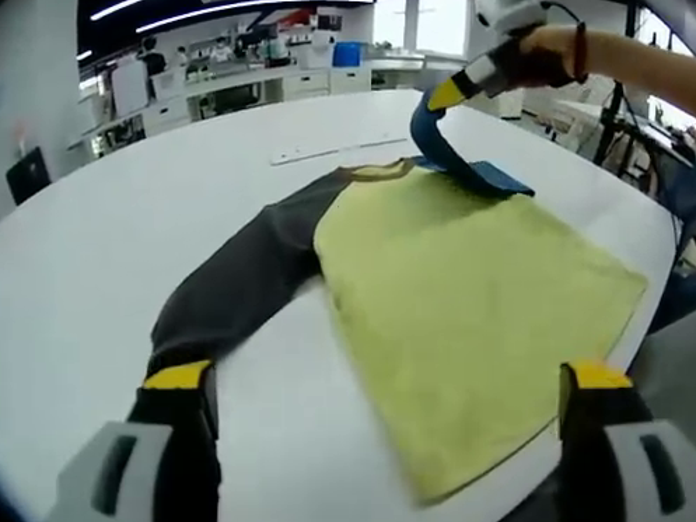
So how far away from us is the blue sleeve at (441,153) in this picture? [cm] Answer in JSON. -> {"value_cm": 35.4}
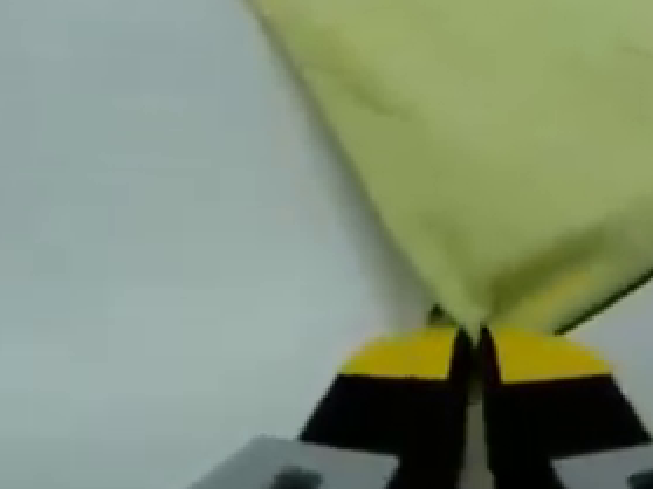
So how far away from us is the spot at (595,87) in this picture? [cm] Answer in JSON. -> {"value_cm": 17.3}
